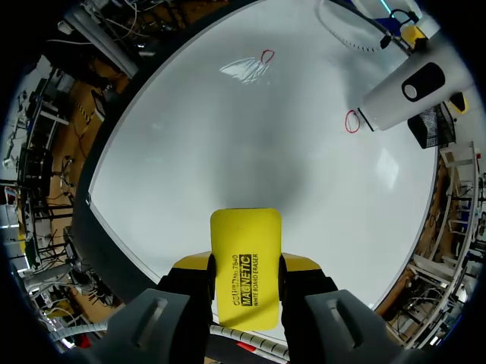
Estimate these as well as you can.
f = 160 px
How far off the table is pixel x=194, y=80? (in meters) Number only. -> 0.000
